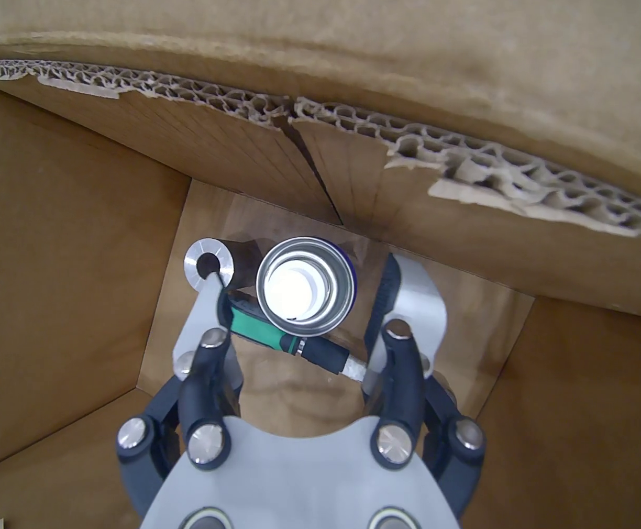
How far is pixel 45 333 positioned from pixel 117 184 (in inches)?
4.21

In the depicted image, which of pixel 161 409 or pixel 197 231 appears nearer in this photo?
pixel 161 409

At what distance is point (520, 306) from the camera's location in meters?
0.178

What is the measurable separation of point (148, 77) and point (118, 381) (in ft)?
0.878

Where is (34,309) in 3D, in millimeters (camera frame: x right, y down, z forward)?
(-172, 27, 138)

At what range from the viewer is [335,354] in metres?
0.185

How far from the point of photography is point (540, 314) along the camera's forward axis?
16.4 centimetres

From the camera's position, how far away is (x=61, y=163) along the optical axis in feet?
0.414

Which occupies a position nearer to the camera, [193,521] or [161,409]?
[193,521]

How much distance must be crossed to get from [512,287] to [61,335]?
310mm

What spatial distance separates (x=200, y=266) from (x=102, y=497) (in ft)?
0.548

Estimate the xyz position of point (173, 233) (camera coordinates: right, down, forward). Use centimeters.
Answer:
(-13.5, -2.6, 22.5)

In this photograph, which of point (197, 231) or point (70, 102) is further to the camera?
point (197, 231)

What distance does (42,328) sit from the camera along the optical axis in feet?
0.480

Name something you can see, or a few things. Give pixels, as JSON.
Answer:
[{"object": "upright can", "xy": [306, 291]}]

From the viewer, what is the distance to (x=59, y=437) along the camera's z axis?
0.570ft

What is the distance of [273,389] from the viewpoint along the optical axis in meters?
0.216

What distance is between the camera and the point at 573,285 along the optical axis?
10.3 centimetres
